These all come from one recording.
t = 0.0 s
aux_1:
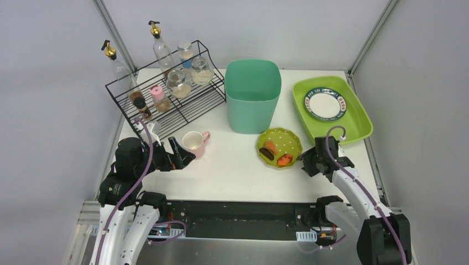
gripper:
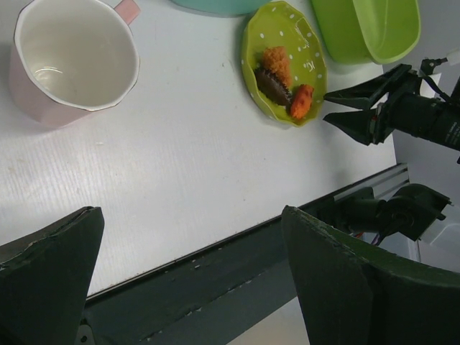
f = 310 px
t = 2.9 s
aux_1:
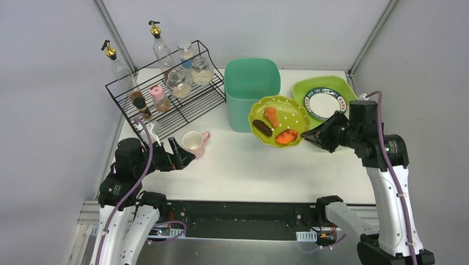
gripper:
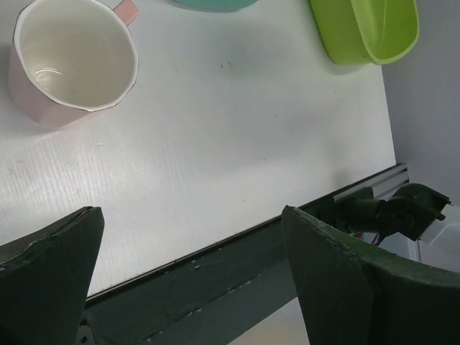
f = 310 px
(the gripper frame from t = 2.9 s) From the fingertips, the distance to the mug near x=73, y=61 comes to 21.5cm.
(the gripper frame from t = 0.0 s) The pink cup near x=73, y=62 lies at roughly 28.5cm from the camera.
